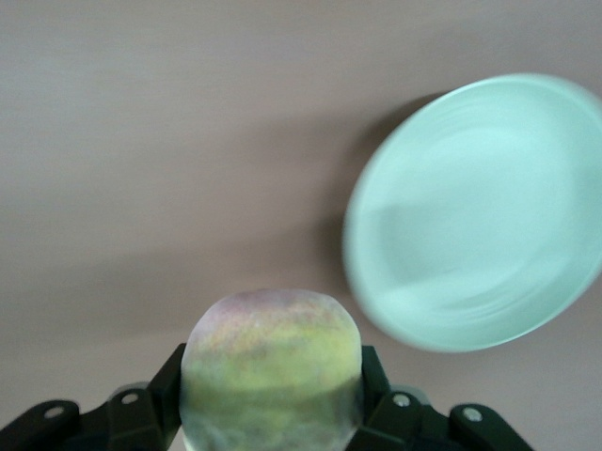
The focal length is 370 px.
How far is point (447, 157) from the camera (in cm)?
28.5
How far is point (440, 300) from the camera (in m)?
0.321
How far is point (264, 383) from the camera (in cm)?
10.8
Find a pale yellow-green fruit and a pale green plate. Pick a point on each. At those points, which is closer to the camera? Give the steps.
Pale yellow-green fruit: at (273, 357), depth ≈ 11.1 cm
Pale green plate: at (473, 234), depth ≈ 30.9 cm
Compare the depths: 11.1 < 30.9
Closer: pale yellow-green fruit
